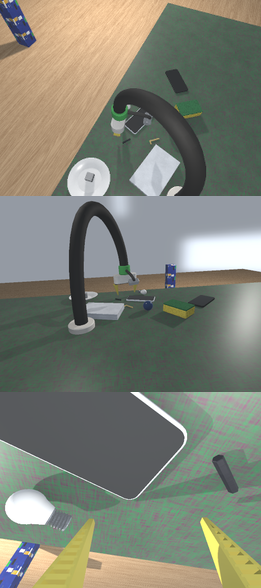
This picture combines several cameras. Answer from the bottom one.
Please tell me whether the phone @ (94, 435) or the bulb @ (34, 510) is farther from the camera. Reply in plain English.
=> Of the phone @ (94, 435) and the bulb @ (34, 510), the one sitting further away is the bulb.
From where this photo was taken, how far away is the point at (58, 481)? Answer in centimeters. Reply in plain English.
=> The distance from the camera to the point at (58, 481) is 12.3 cm.
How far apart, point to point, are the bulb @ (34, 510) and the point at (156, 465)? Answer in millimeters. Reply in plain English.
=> Straight-line distance, the bulb @ (34, 510) to the point at (156, 465): 101 mm.
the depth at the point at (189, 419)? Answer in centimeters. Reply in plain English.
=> The point at (189, 419) is at a depth of 8.7 cm.
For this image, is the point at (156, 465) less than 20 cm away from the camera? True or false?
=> true
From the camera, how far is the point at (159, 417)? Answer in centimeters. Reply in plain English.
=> In camera coordinates, the point at (159, 417) has a depth of 8.0 cm.
